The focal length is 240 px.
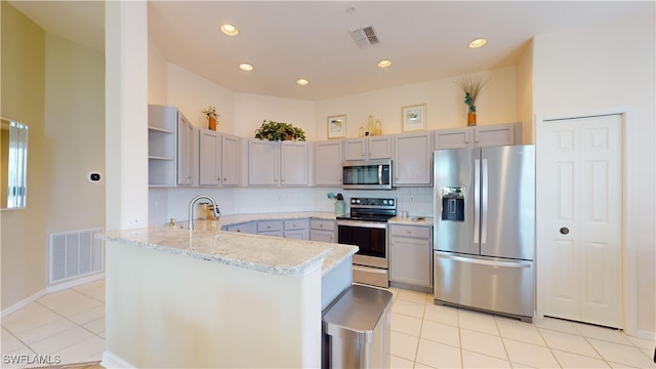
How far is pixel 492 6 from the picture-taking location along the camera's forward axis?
218cm

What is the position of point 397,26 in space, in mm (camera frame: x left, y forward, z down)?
(-698, 2459, -1599)

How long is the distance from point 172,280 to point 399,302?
2.47m

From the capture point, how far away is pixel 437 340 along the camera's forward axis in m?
2.21

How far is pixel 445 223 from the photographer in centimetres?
286

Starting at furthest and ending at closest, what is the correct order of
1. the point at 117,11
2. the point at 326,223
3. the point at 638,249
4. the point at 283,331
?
the point at 326,223
the point at 638,249
the point at 117,11
the point at 283,331

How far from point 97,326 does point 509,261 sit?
13.6 feet

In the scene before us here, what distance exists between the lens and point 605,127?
2404mm

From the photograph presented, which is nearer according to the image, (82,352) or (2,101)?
(82,352)

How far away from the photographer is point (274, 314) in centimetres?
111

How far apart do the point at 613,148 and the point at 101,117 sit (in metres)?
6.06

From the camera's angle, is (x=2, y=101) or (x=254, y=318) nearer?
(x=254, y=318)

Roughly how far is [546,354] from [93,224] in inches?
211

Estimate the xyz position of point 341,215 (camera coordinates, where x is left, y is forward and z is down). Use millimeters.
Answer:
(-226, 3986, 512)

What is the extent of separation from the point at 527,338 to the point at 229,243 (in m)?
2.77

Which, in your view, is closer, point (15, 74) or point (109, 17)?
point (109, 17)

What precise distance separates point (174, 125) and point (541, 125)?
3.87 m

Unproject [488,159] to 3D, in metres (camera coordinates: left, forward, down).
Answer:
(-1.74, 2.65, -0.27)

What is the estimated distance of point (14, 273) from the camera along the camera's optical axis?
260 cm

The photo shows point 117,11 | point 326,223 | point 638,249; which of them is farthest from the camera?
point 326,223

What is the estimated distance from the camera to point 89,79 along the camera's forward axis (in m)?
3.32

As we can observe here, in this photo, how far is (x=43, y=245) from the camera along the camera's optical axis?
296cm

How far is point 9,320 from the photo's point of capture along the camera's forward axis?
2.39m
